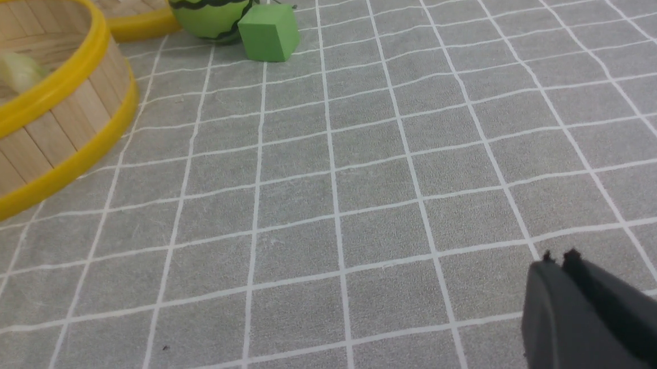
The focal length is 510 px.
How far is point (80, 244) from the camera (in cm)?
31.7
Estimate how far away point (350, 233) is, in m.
0.296
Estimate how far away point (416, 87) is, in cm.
39.3
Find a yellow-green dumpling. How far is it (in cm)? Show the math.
Pixel: (18, 72)
Edge pixels: (5, 83), (31, 57)
Span in pixels = sqrt((31 - 5)^2 + (83 - 57)^2) = 37 px
Real span ≈ 2.8 cm
Distance = focal length * real span / span in pixels = 510 * 2.8 / 37 = 38.6 cm
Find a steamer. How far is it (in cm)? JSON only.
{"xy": [51, 132], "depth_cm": 34.2}
